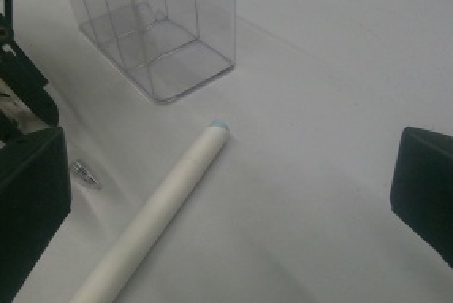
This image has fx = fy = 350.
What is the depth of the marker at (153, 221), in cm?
13.5
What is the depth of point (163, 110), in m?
0.197
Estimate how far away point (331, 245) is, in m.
0.134
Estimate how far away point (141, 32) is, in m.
0.165
